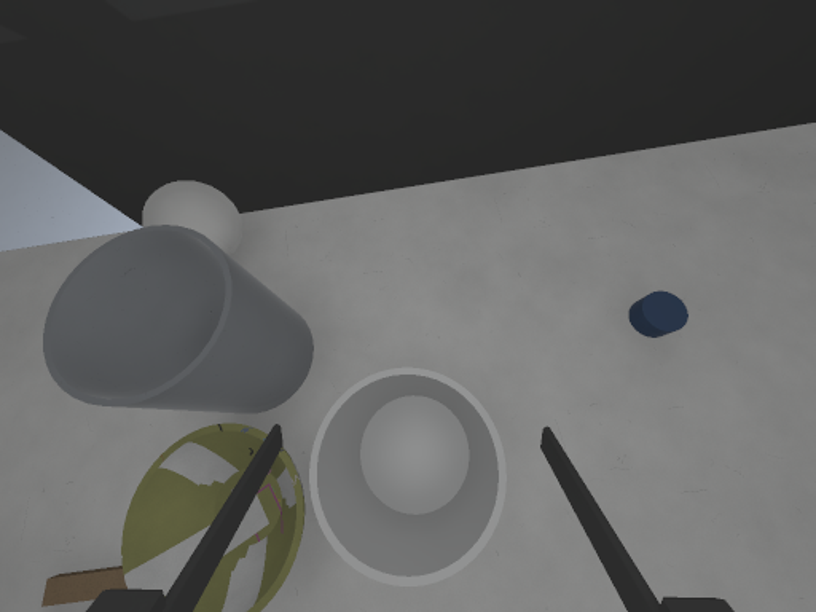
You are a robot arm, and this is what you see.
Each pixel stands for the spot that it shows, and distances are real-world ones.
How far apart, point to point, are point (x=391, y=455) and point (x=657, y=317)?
~8 inches
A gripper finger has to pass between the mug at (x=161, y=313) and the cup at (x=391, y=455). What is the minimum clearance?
~2 inches
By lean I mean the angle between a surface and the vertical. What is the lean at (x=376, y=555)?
~0°
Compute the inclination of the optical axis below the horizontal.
~70°
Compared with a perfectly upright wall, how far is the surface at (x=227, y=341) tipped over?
~1°
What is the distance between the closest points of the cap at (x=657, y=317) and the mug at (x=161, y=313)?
~10 inches
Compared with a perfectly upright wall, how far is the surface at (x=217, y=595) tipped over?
~32°
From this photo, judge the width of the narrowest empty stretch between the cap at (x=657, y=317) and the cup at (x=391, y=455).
~6 inches
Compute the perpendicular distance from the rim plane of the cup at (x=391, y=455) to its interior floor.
~3 inches
